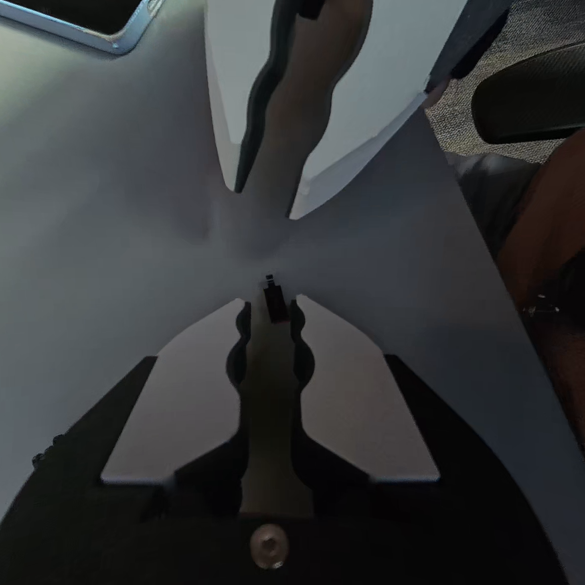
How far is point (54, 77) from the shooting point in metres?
0.19

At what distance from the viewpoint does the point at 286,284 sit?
152 mm

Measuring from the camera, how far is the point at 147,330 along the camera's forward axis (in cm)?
14.5

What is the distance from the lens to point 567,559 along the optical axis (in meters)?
0.12

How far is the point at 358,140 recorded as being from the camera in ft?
0.35

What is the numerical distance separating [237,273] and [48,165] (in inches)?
4.76

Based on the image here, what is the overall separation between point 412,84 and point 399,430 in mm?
95

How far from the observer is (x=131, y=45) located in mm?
192

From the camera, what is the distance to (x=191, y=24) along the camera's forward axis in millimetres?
200

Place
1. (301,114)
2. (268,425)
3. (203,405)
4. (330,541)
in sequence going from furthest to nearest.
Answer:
(301,114) > (268,425) > (203,405) > (330,541)

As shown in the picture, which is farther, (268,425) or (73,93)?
(73,93)

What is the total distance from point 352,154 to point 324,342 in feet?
0.20

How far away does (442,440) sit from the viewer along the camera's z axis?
69mm

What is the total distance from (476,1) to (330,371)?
0.10m

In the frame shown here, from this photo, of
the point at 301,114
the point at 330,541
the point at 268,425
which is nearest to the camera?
the point at 330,541

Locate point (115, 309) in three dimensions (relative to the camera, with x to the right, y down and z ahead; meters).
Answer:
(-0.085, 0.009, 0.148)

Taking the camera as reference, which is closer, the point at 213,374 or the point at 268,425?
the point at 213,374

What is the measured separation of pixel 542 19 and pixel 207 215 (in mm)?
1560

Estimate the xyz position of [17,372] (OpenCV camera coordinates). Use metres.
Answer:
(-0.127, 0.037, 0.138)

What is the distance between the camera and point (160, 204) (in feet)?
0.54

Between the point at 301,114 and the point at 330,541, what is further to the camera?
the point at 301,114

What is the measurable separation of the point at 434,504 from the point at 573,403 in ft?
0.38

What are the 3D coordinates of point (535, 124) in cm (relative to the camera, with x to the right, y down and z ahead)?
(21.5, -14.6, 32.0)
